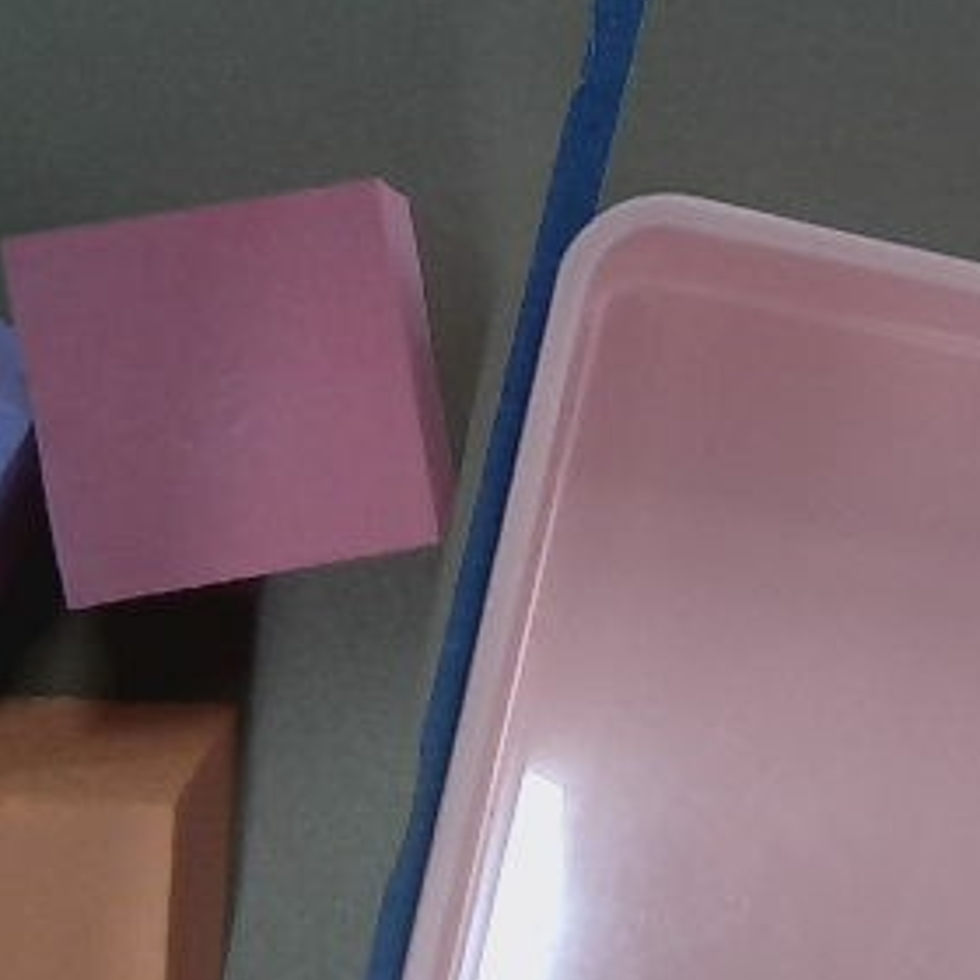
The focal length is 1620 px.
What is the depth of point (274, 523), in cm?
24.9
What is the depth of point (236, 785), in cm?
31.4
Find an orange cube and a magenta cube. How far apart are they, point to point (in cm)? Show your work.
Orange cube: at (12, 866), depth ~ 25.4 cm
Magenta cube: at (229, 358), depth ~ 24.7 cm
Offset in the image plane ~ 8.7 cm
Depth offset = 25.4 - 24.7 = 0.7 cm
Straight-line distance = sqrt(offset in the image plane**2 + depth offset**2) = sqrt(8.7**2 + 0.7**2) = 8.7 cm
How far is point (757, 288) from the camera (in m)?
0.310
